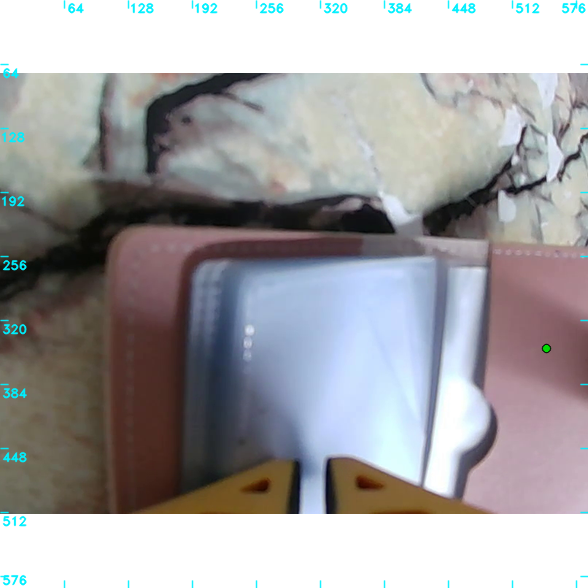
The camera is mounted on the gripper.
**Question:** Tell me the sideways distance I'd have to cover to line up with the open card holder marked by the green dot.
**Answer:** Right 7.0 centimeters.

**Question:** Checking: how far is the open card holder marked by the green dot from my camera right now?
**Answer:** 11.9 centimeters.

